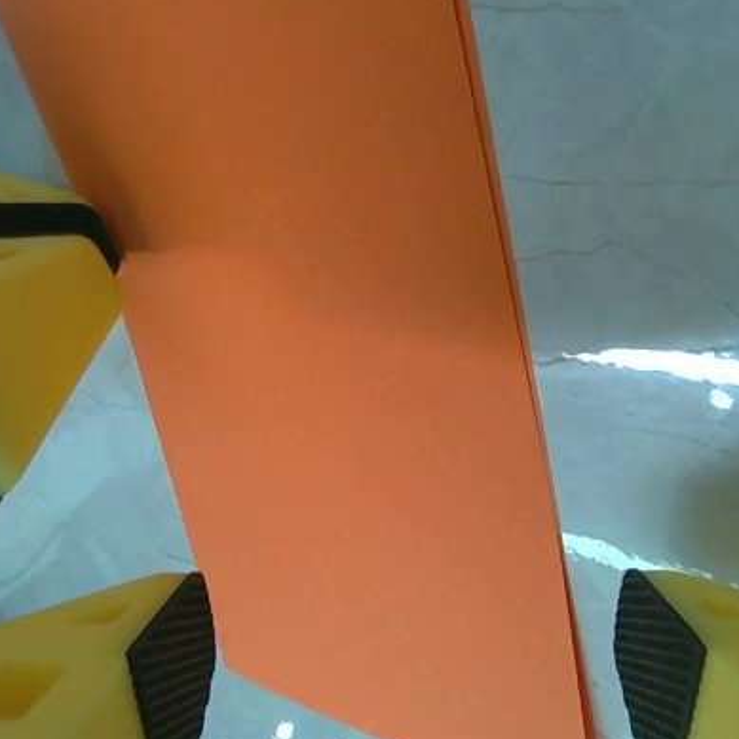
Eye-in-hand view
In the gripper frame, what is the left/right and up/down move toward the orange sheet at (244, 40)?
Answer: Left by 2.3 cm / up by 6.3 cm.
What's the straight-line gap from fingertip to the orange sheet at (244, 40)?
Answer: 7.7 cm.
